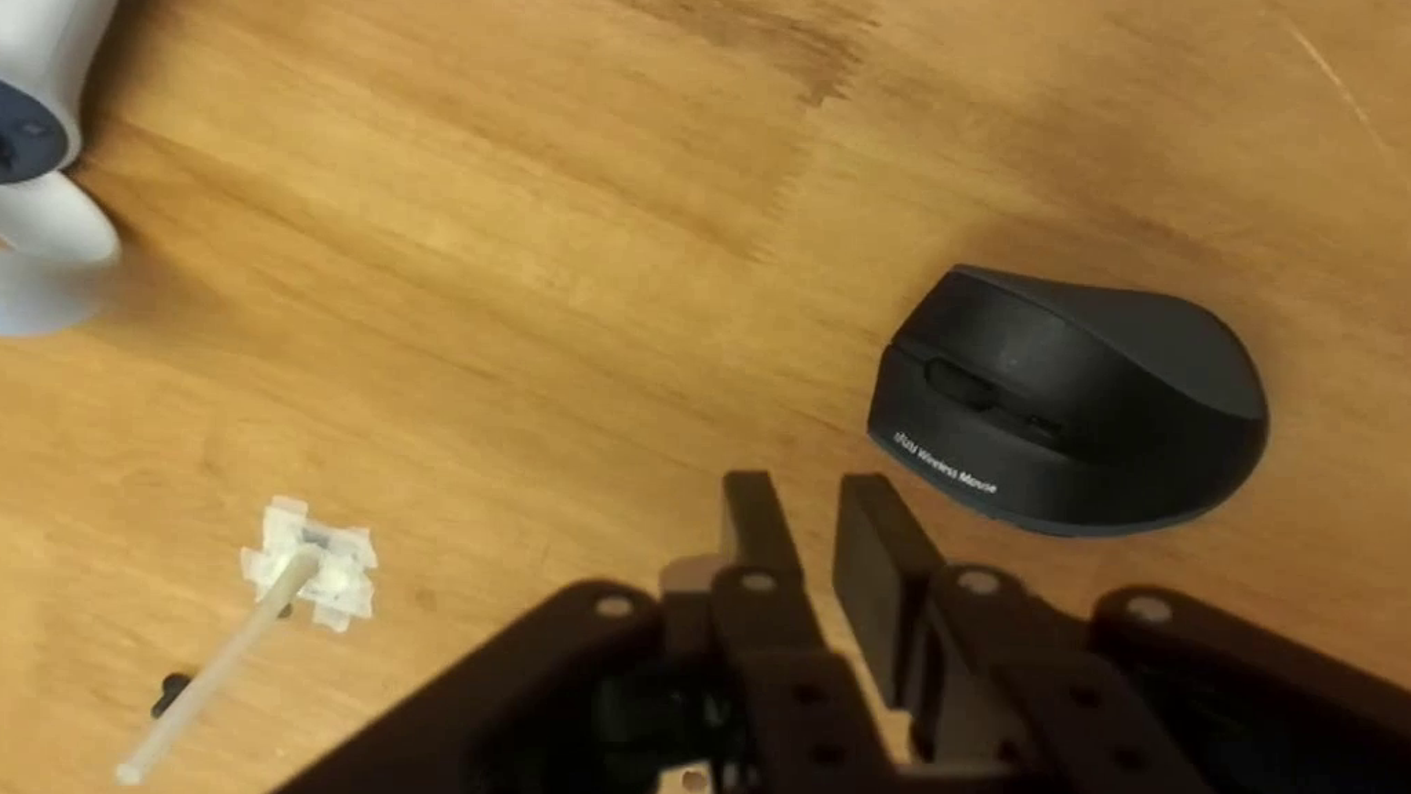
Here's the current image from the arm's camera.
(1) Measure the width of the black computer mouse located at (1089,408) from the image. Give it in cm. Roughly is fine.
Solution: 7 cm
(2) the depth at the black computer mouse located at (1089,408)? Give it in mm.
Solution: 254 mm
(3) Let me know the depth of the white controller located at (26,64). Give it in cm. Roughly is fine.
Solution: 27 cm
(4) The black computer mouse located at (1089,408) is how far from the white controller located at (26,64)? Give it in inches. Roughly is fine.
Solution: 12 in
